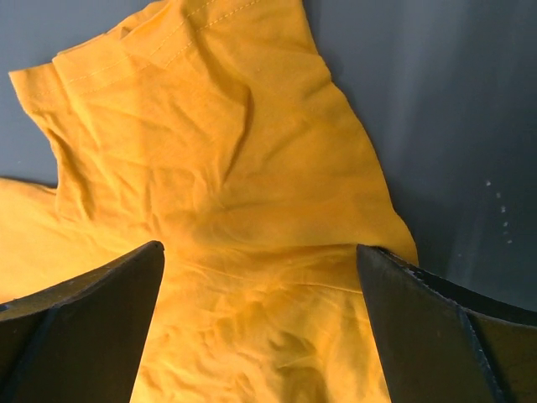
Q1. For this frame, decide whether the end effector is aligned with the cloth at (200, 128) to within 3 centimeters.
A1. No

Q2. How far must the jaws travel forward to reach the level of the cloth at (200, 128) in centimetres?
A2. 4.7 centimeters

